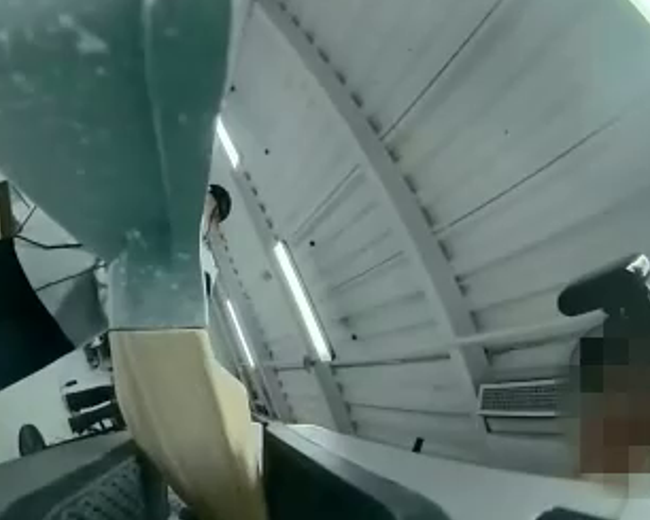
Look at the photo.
Straight-line distance, the spot at pixel (332,211) to the spot at pixel (404,64) in centimetres? Return JSON.
=> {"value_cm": 138}
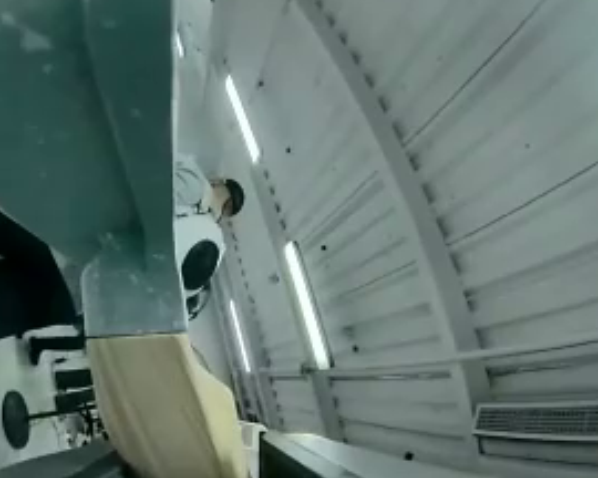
Straight-line distance, the spot at pixel (21,379) to the spot at pixel (432,49) in centimetres? Return JSON.
=> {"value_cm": 369}
